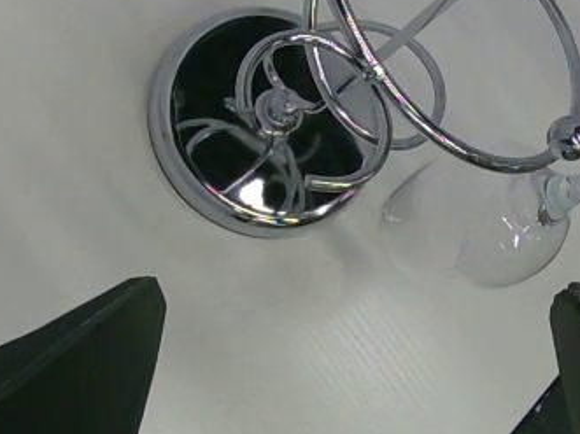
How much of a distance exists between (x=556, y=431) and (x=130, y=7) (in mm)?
399

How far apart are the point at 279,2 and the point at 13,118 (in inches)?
7.27

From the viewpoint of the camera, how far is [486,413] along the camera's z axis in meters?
0.451

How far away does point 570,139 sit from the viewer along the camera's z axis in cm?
20.0

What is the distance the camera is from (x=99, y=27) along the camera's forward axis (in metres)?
0.416

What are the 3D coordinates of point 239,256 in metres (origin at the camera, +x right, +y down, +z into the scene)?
(-0.030, 0.024, 0.417)

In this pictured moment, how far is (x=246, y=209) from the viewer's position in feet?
1.335

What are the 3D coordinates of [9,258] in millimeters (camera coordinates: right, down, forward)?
(-148, 22, 376)

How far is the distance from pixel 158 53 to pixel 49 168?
0.097 meters

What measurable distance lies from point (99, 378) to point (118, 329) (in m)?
0.012

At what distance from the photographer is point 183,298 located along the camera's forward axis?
40.1 centimetres

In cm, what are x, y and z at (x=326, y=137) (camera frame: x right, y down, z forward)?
(2.4, -5.1, 43.6)

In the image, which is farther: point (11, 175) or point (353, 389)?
point (353, 389)

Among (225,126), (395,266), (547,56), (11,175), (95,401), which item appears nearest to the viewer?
(95,401)

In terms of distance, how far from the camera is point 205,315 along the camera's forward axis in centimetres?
40.4

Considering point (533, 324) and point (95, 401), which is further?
point (533, 324)

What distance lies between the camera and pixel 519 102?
513 millimetres

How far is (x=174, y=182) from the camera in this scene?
0.408 m

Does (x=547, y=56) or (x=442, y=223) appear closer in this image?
(x=442, y=223)

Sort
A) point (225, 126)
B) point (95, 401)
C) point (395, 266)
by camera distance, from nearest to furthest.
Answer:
point (95, 401)
point (225, 126)
point (395, 266)

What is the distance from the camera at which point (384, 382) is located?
43.2 cm

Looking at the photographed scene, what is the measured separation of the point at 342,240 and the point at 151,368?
30.0 centimetres

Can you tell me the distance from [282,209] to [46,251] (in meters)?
0.134
